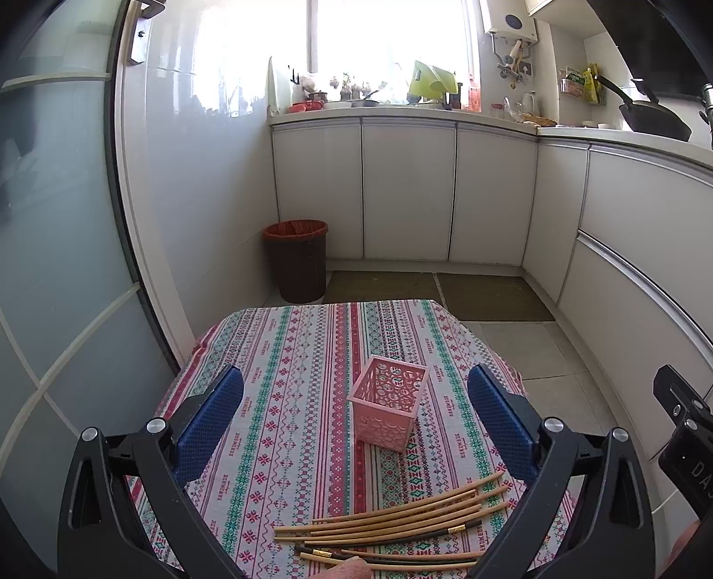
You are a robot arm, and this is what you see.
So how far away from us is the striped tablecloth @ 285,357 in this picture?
47.4 cm
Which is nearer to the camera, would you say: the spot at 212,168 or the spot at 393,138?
The spot at 212,168
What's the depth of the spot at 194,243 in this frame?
64.5 cm
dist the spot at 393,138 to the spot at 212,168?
70.8 cm
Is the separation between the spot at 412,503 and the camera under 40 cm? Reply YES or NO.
YES
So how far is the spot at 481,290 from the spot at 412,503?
107.8 cm
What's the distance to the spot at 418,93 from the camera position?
116.0 cm
